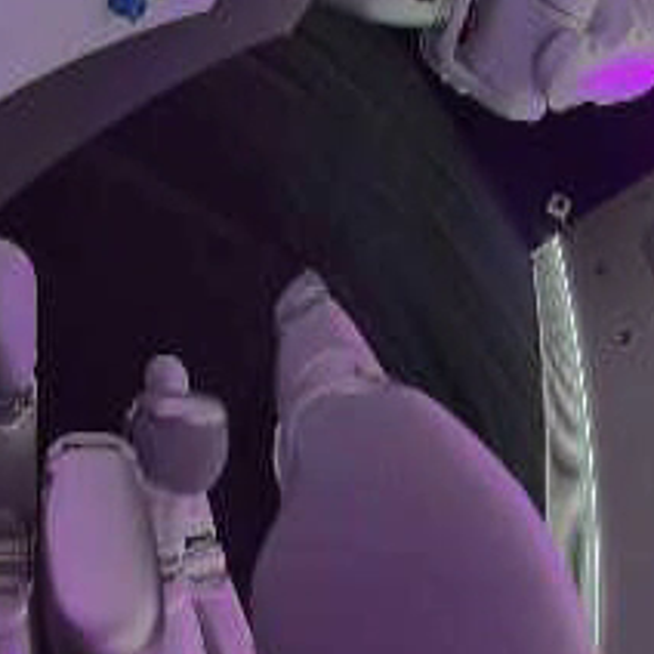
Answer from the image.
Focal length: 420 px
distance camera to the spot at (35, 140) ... 270 mm
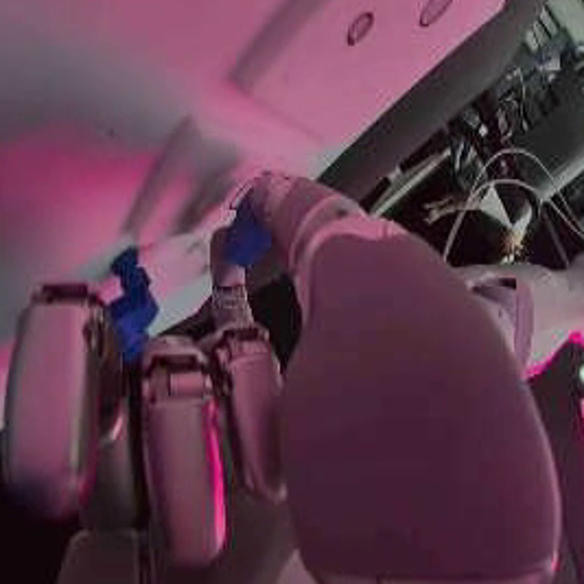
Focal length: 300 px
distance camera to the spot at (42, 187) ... 64 mm
